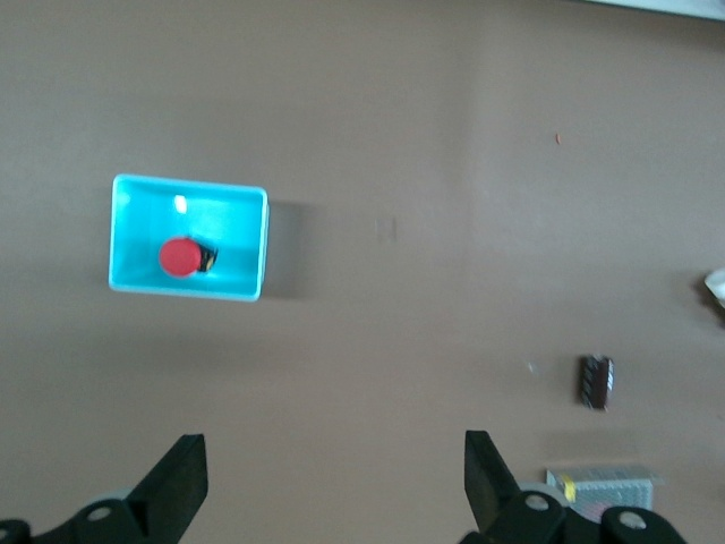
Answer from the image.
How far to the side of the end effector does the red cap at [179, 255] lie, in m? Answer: 0.17 m to the left, more or less.
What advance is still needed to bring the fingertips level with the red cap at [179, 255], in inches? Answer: The red cap at [179, 255] is 10 in ahead.
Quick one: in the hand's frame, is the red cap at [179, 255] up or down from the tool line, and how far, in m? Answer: It's 0.06 m up.
